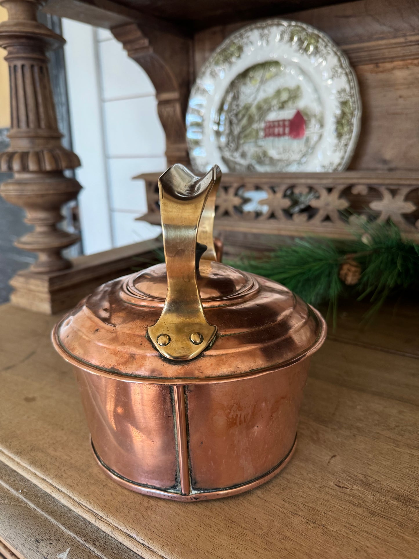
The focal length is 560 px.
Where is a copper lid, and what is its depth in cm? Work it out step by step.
Pixel: (189, 315)
Endpoints: (62, 320), (312, 308)
Apparent size = sqrt((312 - 62)**2 + (320 - 308)**2) = 250 px
Actual size ~ 17.5 cm
Distance = focal length * actual size / apparent size = 560 * 17.5 / 250 = 39.2 cm
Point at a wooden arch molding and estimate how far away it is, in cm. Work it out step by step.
Pixel: (163, 79)
Endpoints: (148, 28), (189, 165)
Apparent size = sqrt((189 - 148)**2 + (165 - 28)**2) = 143 px
Actual size ~ 23.2 cm
Distance = focal length * actual size / apparent size = 560 * 23.2 / 143 = 90.9 cm
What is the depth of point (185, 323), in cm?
37.8
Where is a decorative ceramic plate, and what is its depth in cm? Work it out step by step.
Pixel: (275, 103)
Endpoints: (186, 120), (357, 86)
Apparent size = sqrt((357 - 186)**2 + (120 - 86)**2) = 174 px
Actual size ~ 26.2 cm
Distance = focal length * actual size / apparent size = 560 * 26.2 / 174 = 84.3 cm
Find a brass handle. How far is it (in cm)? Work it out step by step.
Pixel: (181, 263)
Endpoints: (180, 359), (185, 168)
Apparent size = sqrt((185 - 180)**2 + (359 - 168)**2) = 191 px
Actual size ~ 12.7 cm
Distance = focal length * actual size / apparent size = 560 * 12.7 / 191 = 37.2 cm
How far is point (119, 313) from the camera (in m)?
0.412
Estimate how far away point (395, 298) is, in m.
0.803
